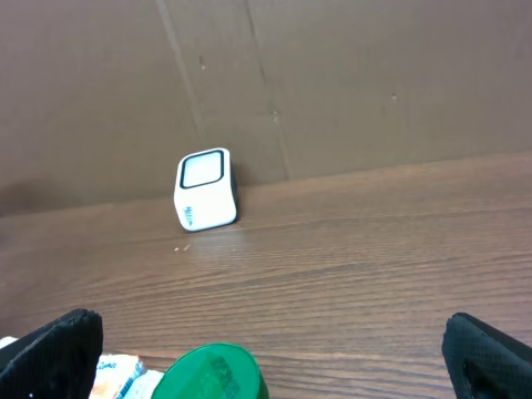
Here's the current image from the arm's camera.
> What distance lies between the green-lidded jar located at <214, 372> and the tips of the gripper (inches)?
5.1
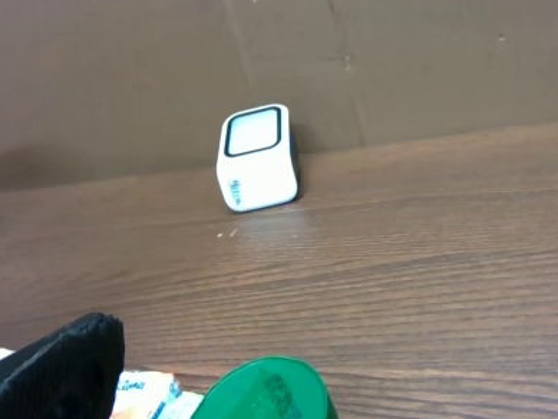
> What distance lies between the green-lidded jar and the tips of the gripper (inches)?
5.1
